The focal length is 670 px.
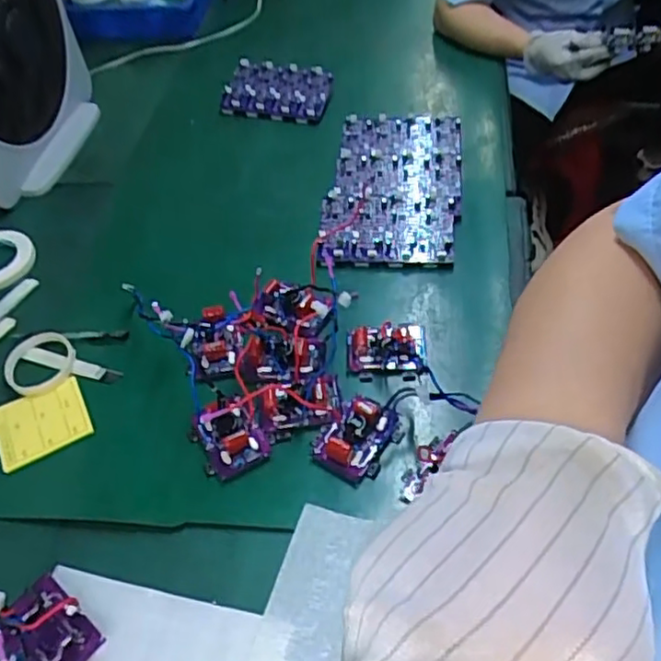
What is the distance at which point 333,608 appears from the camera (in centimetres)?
64.4

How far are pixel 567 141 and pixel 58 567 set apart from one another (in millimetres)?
1405

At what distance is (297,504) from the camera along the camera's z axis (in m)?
0.72

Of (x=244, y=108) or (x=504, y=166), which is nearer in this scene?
(x=504, y=166)

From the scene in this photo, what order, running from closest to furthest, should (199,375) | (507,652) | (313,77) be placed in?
(507,652), (199,375), (313,77)

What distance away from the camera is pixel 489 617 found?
0.579 ft

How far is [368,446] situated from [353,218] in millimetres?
358

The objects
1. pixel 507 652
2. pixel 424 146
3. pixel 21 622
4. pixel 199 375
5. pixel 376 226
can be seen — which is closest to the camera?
pixel 507 652

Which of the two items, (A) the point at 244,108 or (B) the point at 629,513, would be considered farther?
(A) the point at 244,108

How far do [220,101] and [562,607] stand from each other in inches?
47.27

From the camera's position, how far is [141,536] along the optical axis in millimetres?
713

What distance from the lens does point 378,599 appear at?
196mm

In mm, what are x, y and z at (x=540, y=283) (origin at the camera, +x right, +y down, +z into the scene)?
(112, -25, 358)

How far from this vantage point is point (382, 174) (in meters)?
1.04

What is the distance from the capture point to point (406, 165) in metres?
1.02

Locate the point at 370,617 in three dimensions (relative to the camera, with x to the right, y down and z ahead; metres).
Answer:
(0.012, 0.083, 0.194)

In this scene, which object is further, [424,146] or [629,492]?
[424,146]

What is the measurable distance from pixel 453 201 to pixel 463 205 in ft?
0.07

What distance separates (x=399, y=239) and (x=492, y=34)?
0.64m

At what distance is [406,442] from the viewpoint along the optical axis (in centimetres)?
80.7

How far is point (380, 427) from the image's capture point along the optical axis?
2.492ft

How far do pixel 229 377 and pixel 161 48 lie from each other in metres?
0.92

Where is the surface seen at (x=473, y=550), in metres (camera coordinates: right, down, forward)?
(0.042, 0.064, 0.195)
